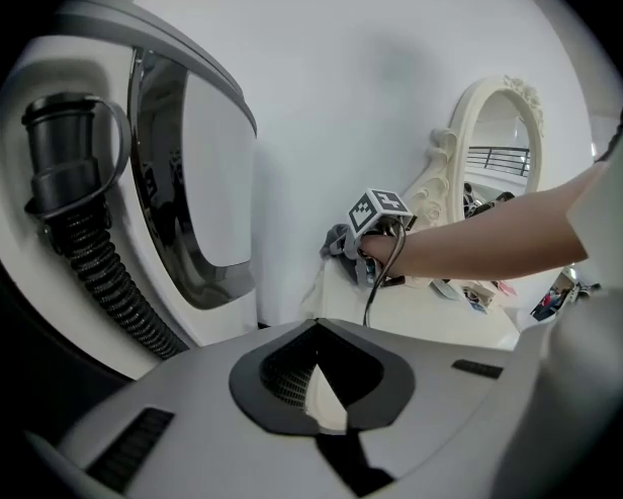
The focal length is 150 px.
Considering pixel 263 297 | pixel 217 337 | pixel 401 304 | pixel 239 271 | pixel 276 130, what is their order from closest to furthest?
pixel 217 337 < pixel 239 271 < pixel 401 304 < pixel 276 130 < pixel 263 297

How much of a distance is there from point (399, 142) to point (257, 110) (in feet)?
1.307

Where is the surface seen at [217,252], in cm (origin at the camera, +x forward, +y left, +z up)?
(16.9, 11.3, -0.4)

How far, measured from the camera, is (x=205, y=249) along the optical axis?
0.140 meters

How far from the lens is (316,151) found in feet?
1.212

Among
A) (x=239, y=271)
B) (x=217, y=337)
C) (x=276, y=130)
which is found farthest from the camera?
(x=276, y=130)

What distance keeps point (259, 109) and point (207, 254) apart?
1.396 ft

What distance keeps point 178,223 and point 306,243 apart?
43.5cm

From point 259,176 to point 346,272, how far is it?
1.208ft

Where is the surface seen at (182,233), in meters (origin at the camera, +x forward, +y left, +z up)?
(0.100, 0.102, 0.012)

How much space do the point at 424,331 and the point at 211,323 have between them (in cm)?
37.3

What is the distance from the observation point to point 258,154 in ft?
1.270

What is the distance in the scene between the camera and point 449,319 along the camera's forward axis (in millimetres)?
296

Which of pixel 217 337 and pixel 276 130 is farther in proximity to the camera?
pixel 276 130

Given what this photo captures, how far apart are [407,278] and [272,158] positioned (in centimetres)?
48.9

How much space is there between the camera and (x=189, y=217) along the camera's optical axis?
0.105 meters

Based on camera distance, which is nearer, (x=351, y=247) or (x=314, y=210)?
(x=351, y=247)

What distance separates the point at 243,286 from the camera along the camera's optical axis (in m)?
0.278

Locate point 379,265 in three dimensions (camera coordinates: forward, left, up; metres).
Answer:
(0.249, -0.118, -0.028)

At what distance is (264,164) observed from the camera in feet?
1.314

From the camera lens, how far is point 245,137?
6.41 inches

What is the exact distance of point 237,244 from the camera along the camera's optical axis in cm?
23.0

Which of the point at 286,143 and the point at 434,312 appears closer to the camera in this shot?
the point at 434,312
